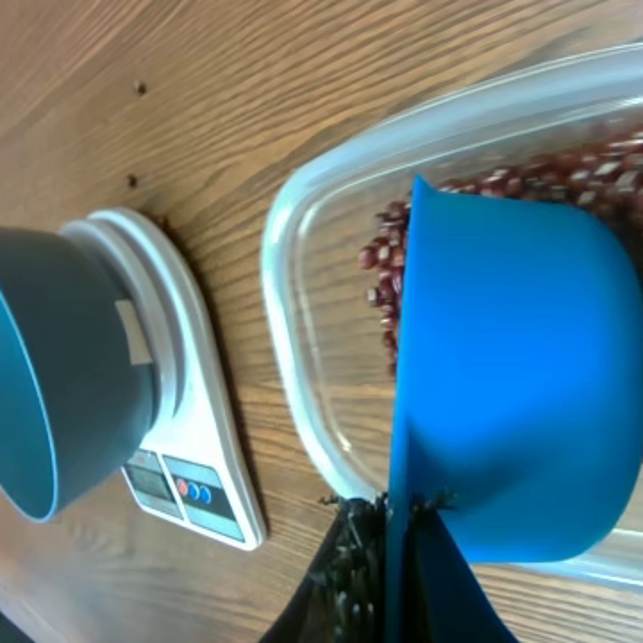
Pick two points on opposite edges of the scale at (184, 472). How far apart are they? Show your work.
Physical size ≈ 21.6 cm
Edge pixels: (117, 210), (203, 534)
Size in pixels = √((203 - 117)² + (534 - 210)²) = 335 px
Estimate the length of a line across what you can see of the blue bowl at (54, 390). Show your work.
Physical size ≈ 13.7 cm
Edge pixels: (0, 228), (89, 489)
Size in pixels = √((89 - 0)² + (489 - 228)²) = 276 px
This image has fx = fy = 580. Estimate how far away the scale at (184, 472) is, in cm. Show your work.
Distance = focal length × physical size / size in pixels = 580 × 21.6 / 335 = 37.4 cm
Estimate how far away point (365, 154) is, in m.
0.146
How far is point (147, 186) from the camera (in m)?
0.353
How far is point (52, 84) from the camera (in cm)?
40.0
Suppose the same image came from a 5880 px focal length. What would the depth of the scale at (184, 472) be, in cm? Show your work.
Distance = focal length × physical size / size in pixels = 5880 × 21.6 / 335 = 379.1 cm
